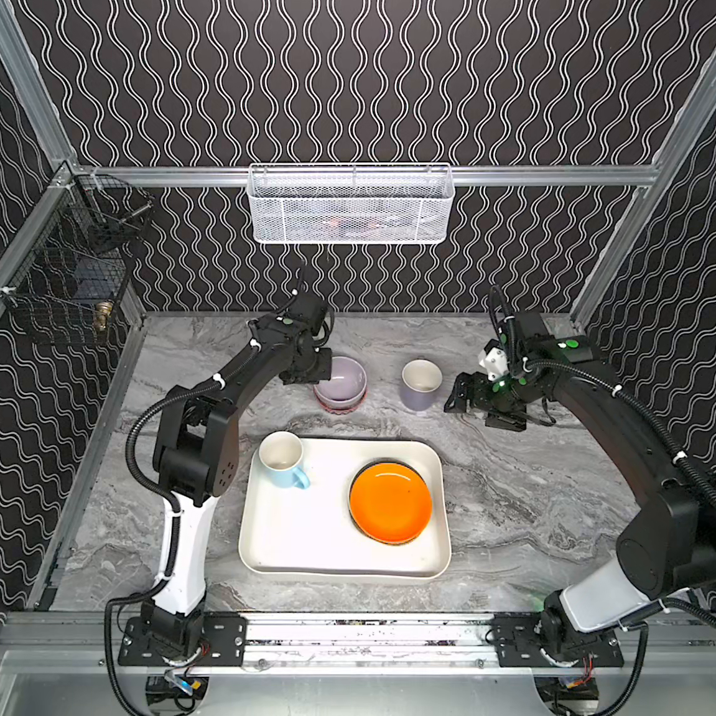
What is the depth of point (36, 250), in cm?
78.7
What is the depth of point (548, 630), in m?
0.69
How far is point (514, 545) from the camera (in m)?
0.86
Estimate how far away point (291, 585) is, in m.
0.82
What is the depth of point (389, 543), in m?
0.84
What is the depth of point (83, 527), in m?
0.88
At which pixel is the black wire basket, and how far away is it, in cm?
(76, 272), 92.6 cm
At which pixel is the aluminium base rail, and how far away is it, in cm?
(283, 644), 76.8 cm
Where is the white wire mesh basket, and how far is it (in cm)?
(349, 204), 61.7 cm
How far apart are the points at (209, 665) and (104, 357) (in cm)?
72.2
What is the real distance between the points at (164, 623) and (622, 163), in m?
1.17
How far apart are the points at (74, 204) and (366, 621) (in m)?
0.96
